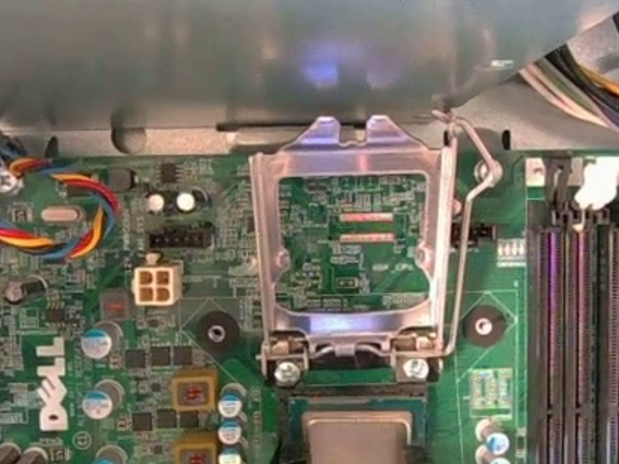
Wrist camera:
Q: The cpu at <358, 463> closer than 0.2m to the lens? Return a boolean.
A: True
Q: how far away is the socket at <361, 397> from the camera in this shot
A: 0.164m.
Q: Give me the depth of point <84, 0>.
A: 0.064m.
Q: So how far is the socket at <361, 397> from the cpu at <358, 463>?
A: 0.018m.
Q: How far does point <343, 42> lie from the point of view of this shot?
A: 0.083m.
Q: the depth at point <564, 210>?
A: 0.161m.
